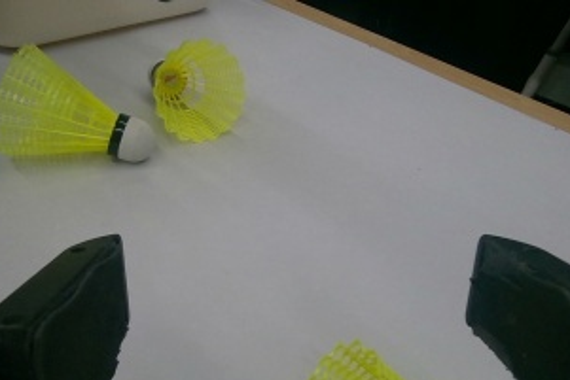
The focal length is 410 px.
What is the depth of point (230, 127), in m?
0.295
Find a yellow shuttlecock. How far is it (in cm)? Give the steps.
Position in the image: (197, 78)
Endpoints: (192, 43), (206, 138)
Size in the image = sqrt((206 - 192)^2 + (138 - 43)^2) = 96 px
Physical size: about 6.1 cm
Distance from the camera = focal length * physical size / size in the image = 410 * 6.1 / 96 = 26.1 cm
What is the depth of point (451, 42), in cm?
151.0
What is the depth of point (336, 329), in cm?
19.1
